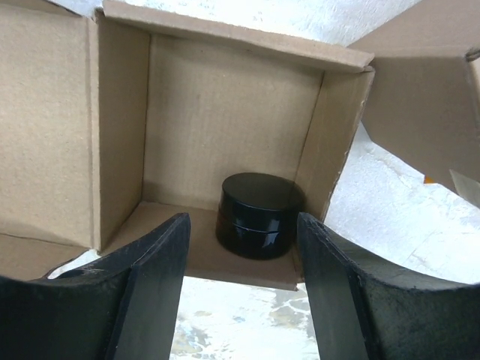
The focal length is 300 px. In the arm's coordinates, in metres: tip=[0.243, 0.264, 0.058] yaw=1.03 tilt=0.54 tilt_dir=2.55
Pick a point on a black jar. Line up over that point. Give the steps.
Black jar: pixel (258, 214)
Where the gripper would land: (243, 218)
Offset right in the image ≈ 0.008 m
Offset up in the image ≈ 0.002 m
Image right, in the arm's axes = (cos(yaw), sin(yaw)) = (cos(1.03), sin(1.03)) = (0.515, 0.857)
Image up, in the arm's axes = (-sin(yaw), cos(yaw)) = (-0.857, 0.515)
Move = offset right × image right + offset up × image up = 0.008 × (0.515, 0.857) + 0.002 × (-0.857, 0.515) = (0.002, 0.008) m
New position = tip + move = (0.243, 0.264) + (0.002, 0.008) = (0.245, 0.272) m
Length of the move = √(0.002² + 0.008²) = 0.008 m
Lined up before the move (within 0.02 m)? 0.008 < 0.02, so yes
